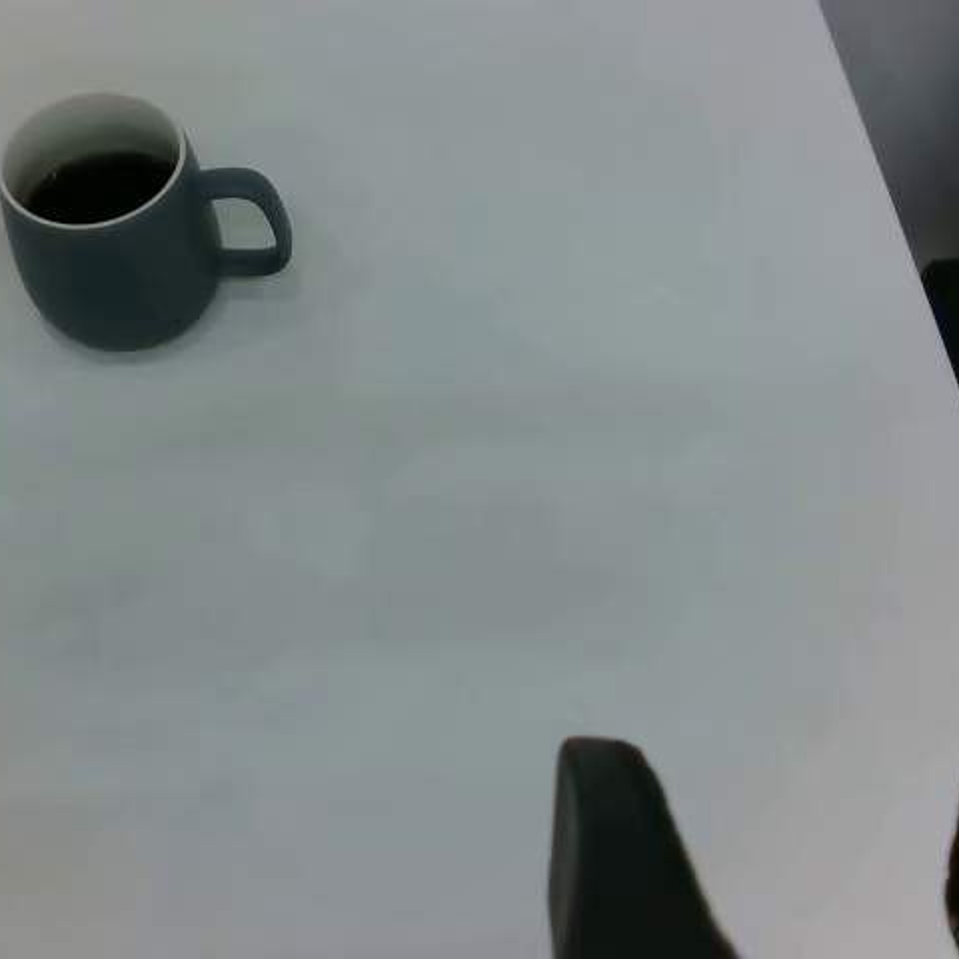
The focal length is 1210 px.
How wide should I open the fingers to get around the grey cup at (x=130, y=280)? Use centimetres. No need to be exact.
approximately 10 cm
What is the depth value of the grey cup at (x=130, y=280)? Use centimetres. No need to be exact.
approximately 53 cm
